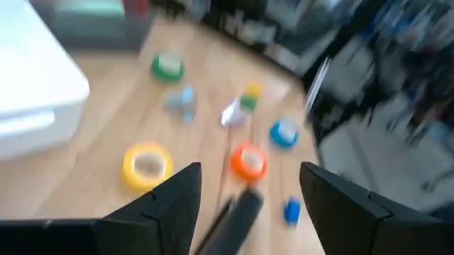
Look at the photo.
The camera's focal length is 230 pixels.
The left/right displacement of the yellow tape located at (150, 151) relative to the tool tip is 11 cm left.
The remaining forward travel before the fingers are even with the yellow tape located at (150, 151) is 18 cm.
